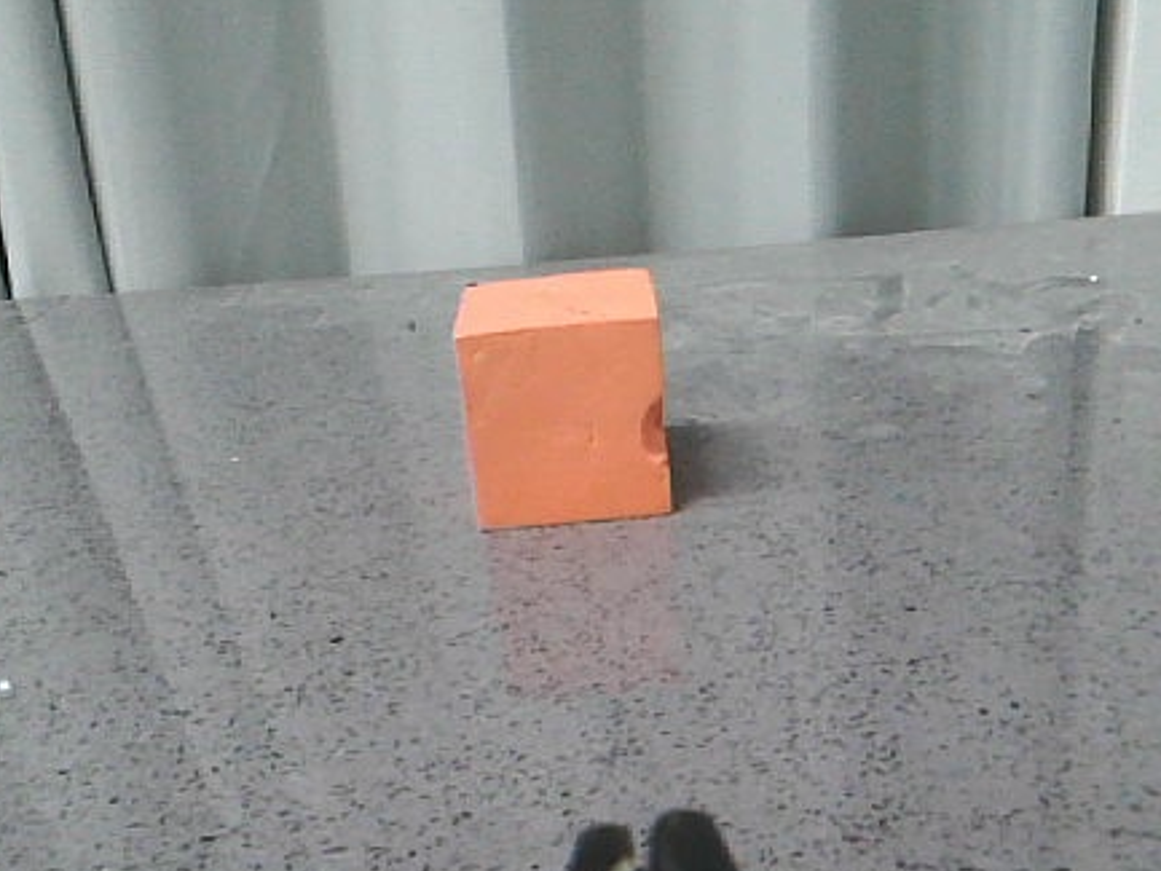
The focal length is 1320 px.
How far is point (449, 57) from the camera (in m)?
0.67
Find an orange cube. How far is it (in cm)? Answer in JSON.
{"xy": [561, 373], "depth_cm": 38.1}
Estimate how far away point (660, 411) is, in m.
0.39
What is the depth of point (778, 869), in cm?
25.0
